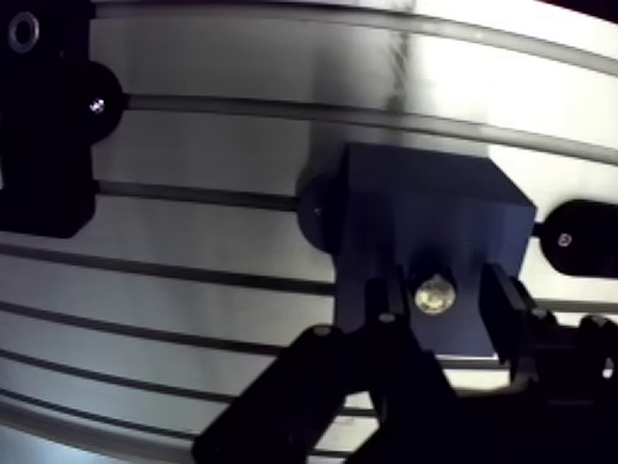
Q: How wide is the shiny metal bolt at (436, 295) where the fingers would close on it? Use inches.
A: ~0.6 inches
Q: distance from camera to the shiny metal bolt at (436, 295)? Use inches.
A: ~7.1 inches
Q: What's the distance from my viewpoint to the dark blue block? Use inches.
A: ~6.9 inches
